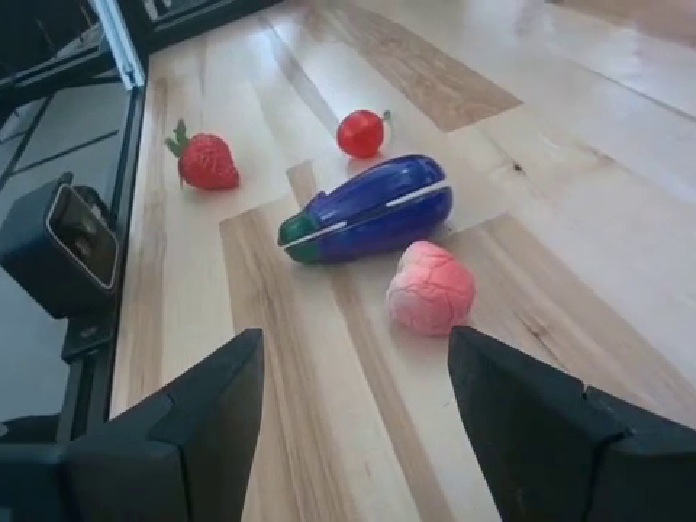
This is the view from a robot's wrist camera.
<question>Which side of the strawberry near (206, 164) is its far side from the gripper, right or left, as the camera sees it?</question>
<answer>Left</answer>
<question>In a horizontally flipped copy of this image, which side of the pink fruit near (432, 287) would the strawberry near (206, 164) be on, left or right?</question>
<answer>Right</answer>
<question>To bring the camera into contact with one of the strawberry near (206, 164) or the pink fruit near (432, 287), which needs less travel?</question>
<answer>The pink fruit</answer>
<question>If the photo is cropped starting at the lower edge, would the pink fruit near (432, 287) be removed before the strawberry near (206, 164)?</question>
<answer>Yes</answer>
